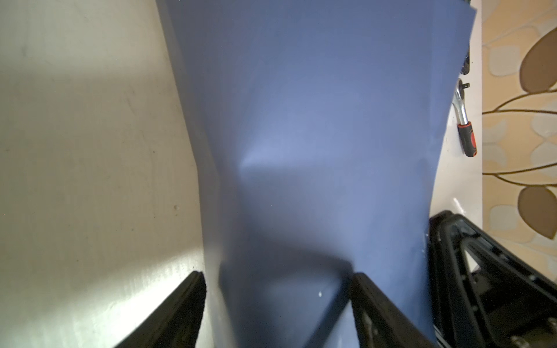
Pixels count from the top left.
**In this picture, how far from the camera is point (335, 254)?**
About 8.6 cm

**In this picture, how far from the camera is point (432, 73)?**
About 9.2 cm

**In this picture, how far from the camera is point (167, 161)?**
About 11.7 cm

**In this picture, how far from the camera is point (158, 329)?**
About 6.1 cm

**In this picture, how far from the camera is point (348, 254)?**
About 8.8 cm

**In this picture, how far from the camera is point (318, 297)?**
About 8.8 cm

